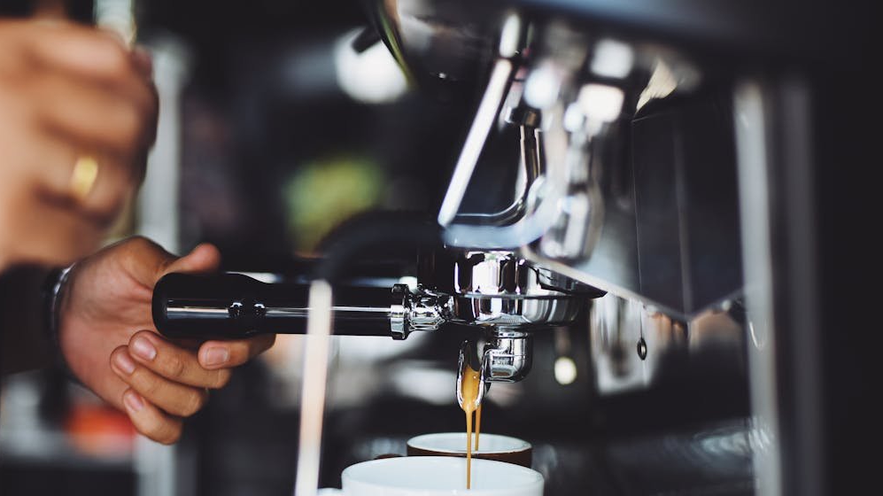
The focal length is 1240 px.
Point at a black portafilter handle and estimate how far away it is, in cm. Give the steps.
Pixel: (261, 307)
Edges: (153, 306), (402, 306)
Span in the image = 402 - 153 = 249 px
Actual span: about 13.0 cm
Distance from the camera = focal length * actual span / span in the image = 1240 * 13.0 / 249 = 64.7 cm
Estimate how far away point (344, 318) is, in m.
0.64
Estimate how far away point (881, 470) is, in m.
0.41
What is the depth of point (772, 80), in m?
0.40
